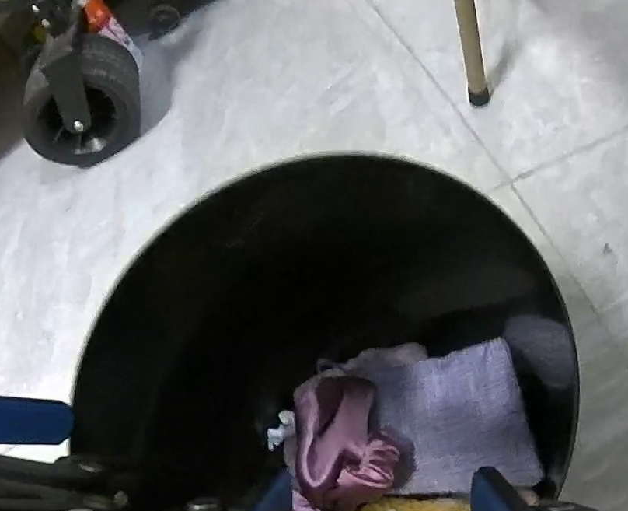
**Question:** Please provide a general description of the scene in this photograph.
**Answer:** A round, black container stands on a pale tiled floor and is viewed from above, with several pieces of fabric inside it, including a shiny pink one and a greyish-purple one. Part of a wheeled object is visible at the upper left, and a thin tan leg with a dark tip stands on the floor at the upper right. Parts of what appears to be a gripper are visible along the lower edge.

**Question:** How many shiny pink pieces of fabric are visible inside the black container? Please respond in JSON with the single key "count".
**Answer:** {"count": 1}

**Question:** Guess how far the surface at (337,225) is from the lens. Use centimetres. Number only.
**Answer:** 29.9

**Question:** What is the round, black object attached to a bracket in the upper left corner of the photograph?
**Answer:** A caster wheel

